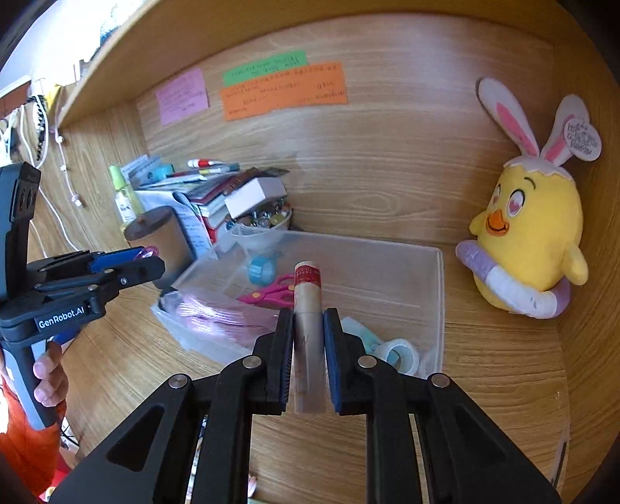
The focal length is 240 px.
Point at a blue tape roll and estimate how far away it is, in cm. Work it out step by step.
Pixel: (259, 270)
Opposite edges: (247, 270), (275, 271)
Apparent size = sqrt((275 - 247)^2 + (271 - 270)^2) = 28 px
Physical size: about 3.7 cm
Distance = focal length * physical size / apparent size = 240 * 3.7 / 28 = 31.7 cm
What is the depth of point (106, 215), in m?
0.378
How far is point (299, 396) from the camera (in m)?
0.095
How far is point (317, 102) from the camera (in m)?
0.285
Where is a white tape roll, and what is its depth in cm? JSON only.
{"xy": [402, 352], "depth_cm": 18.0}
